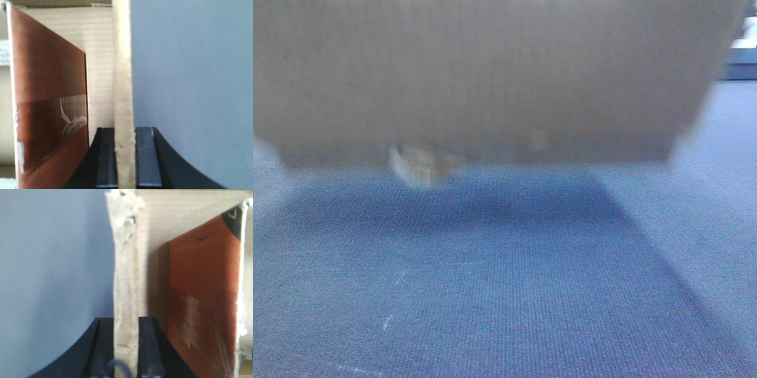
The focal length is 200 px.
depth to the reddish-brown panel at (47,98)	13.7 cm
distant one of pixel (10,17), pixel (243,99)	pixel (243,99)
pixel (135,145) camera distance	8.3 cm
